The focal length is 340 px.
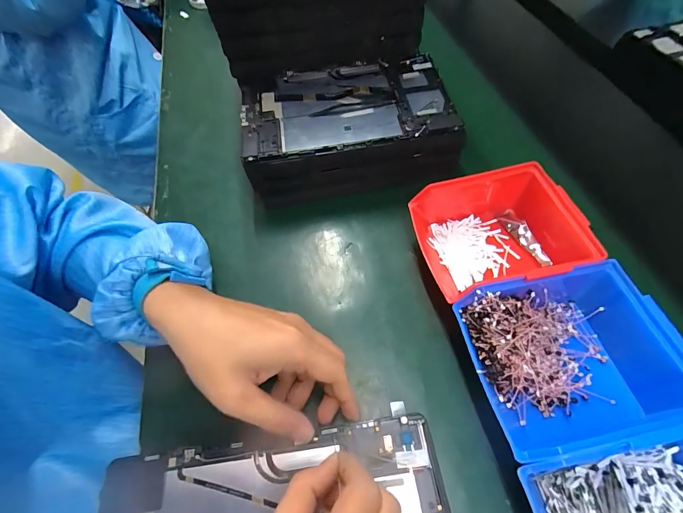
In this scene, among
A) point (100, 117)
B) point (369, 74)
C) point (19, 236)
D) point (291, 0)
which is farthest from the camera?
point (100, 117)

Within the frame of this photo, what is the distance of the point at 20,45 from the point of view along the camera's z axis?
2.138 ft

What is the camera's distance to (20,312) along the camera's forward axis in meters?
0.268

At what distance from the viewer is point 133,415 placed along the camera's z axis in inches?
13.72

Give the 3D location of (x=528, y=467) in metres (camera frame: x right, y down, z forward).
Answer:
(0.125, 0.141, 0.229)

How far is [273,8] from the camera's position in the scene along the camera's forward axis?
1.225 feet

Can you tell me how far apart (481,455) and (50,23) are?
3.181 ft

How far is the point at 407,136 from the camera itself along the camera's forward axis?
1.198 feet

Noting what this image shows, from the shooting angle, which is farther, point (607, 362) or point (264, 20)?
point (264, 20)

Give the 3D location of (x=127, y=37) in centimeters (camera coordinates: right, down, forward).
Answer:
(-51.1, -52.1, 81.2)

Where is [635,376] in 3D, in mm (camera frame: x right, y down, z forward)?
(240, 98, 278)

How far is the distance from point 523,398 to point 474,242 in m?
0.156

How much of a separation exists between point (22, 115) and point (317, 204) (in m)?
0.826

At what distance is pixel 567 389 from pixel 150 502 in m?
0.334

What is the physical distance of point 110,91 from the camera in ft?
2.572

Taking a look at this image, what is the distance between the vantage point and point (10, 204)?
0.972 ft

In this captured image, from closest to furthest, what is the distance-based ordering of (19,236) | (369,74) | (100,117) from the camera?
1. (19,236)
2. (369,74)
3. (100,117)

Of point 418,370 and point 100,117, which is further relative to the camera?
point 100,117

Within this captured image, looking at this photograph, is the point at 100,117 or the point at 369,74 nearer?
the point at 369,74

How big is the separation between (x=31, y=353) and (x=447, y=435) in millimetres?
344

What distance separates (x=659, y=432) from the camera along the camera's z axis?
0.213 m

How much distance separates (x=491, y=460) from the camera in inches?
10.49

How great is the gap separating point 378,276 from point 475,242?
109 millimetres
